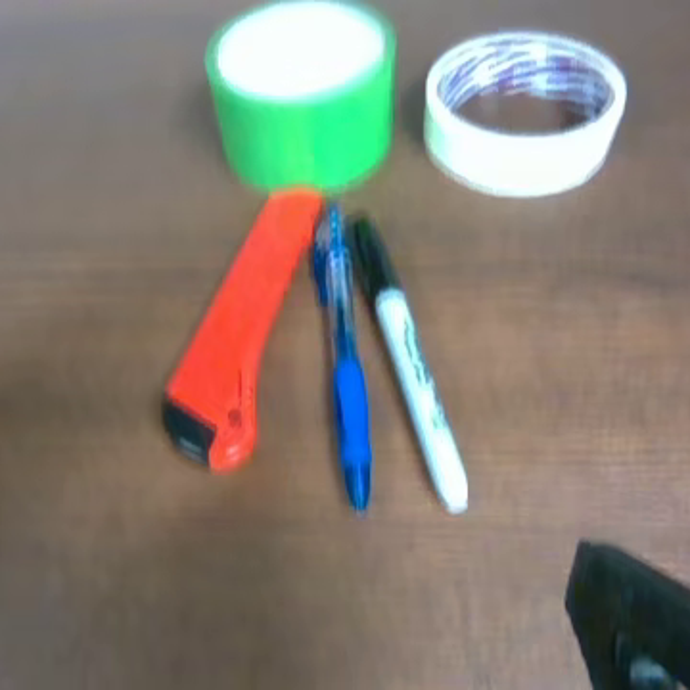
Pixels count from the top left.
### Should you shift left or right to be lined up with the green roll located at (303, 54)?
right

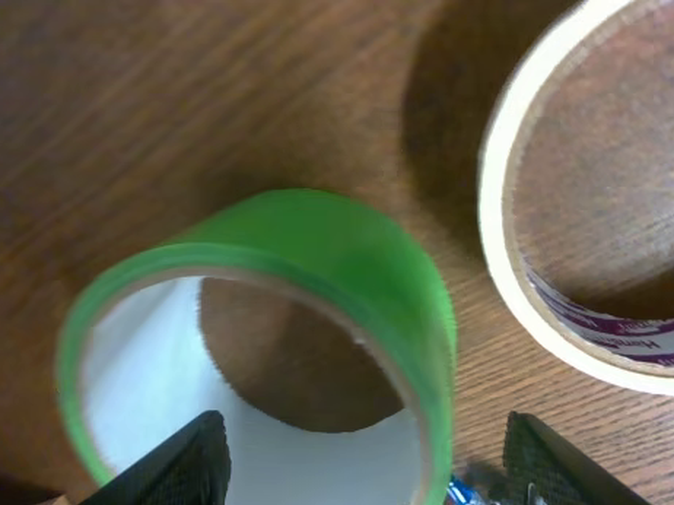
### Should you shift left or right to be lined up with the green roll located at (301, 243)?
left

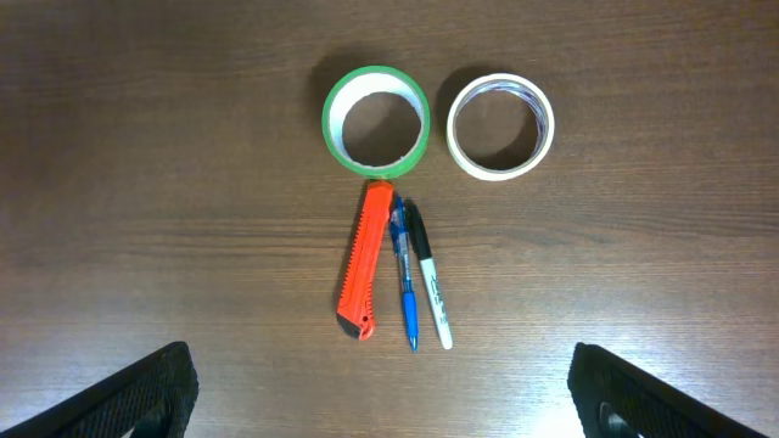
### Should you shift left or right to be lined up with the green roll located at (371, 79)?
left

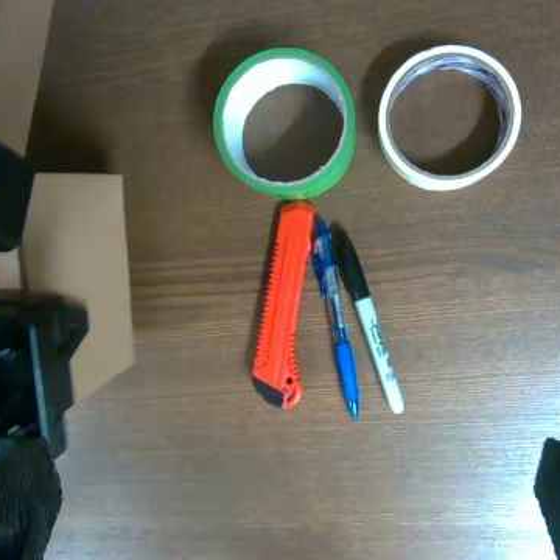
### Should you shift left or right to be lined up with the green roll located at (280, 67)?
left

